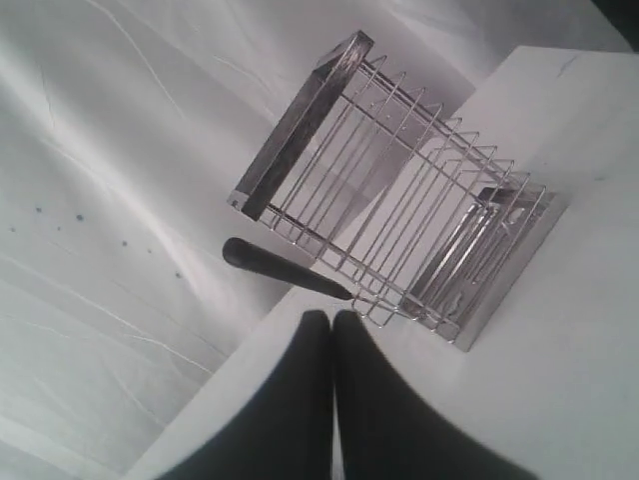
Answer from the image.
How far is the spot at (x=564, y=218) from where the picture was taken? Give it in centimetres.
It's roughly 39.3 centimetres from the lens.
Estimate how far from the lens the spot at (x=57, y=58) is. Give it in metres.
Approximately 0.688 metres.
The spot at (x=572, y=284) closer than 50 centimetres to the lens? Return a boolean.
True
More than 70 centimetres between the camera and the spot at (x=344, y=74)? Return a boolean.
False
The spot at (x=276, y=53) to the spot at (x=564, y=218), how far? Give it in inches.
I'd say 18.8 inches.
